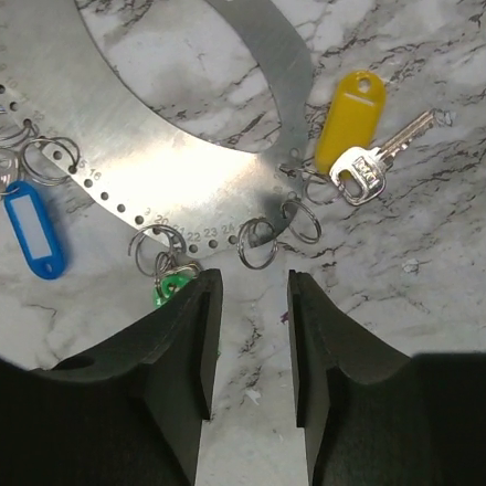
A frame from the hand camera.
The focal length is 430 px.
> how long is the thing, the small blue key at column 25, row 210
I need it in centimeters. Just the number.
4.9
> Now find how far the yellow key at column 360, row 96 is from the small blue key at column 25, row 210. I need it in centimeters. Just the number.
16.3
